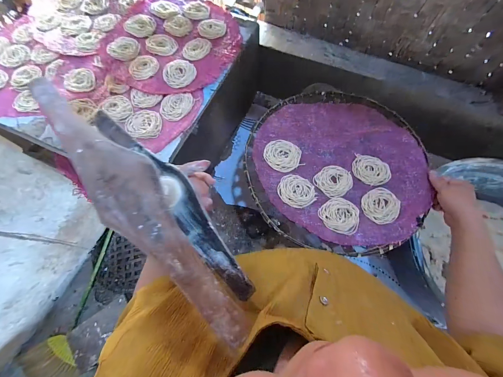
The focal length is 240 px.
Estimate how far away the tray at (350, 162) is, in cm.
50.3
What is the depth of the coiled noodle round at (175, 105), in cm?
52.3
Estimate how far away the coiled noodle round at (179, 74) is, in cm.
55.1
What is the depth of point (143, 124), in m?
0.496
